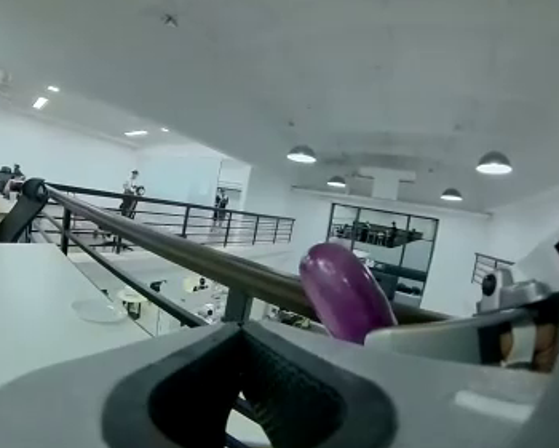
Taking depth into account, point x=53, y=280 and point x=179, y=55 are 11.8 feet apart.
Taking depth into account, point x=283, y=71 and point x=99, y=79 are 9.3 feet apart.
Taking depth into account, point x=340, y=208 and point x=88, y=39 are 24.8 feet apart.
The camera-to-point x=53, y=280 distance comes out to 2.1 feet.
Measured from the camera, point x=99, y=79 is 7.2 feet away.
